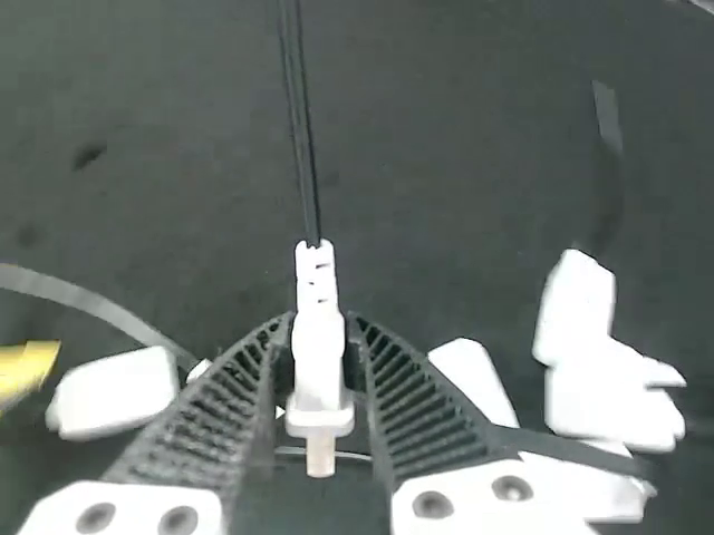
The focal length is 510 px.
> Which object lies further away from the lens, the spot at pixel column 65, row 300 or the spot at pixel column 229, row 386?
spot at pixel column 65, row 300
> depth check: the spot at pixel column 251, row 80 vs the spot at pixel column 310, row 275, which is farther
spot at pixel column 251, row 80
> I need to know which of the spot at pixel column 293, row 365 and the spot at pixel column 41, row 479 is farther from the camera.
spot at pixel column 41, row 479
